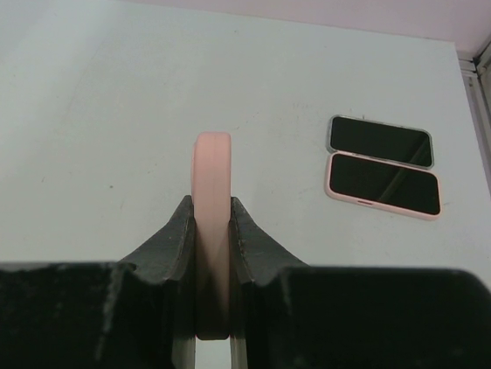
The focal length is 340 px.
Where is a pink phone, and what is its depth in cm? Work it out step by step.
Position in the image: (397, 188)
Edges: (326, 172), (440, 197)
Size in the image = √((440 - 326)² + (197 - 172)²) = 117 px
Physical size ≈ 15.2 cm
Depth = focal length · physical size / size in the image = 340 · 15.2 / 117 = 44.2 cm
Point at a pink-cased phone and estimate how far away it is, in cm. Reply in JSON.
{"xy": [338, 197], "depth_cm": 46.4}
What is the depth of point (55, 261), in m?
0.430
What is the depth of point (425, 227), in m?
0.443
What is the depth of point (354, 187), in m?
0.468
